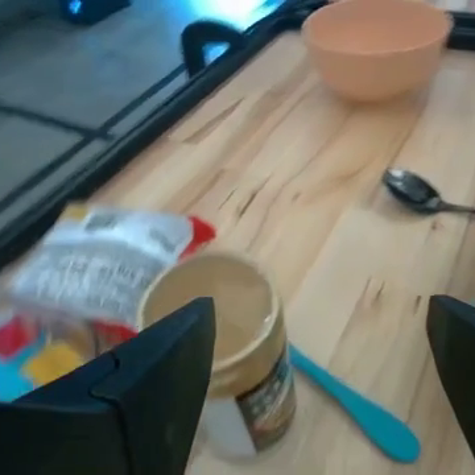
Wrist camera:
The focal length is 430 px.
Q1. Are the fingers to the left of the cup? (Y/N)
A1. N

Q2. For the cup to reach the packet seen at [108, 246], which vertical direction in the image does it need to move?
A2. up

Q3. To get to the cup in this view, which way must the packet slide, left or right?
A3. right

Q4. Would carrying the cup to the packet move it farther from the camera or closer to the camera?
A4. farther

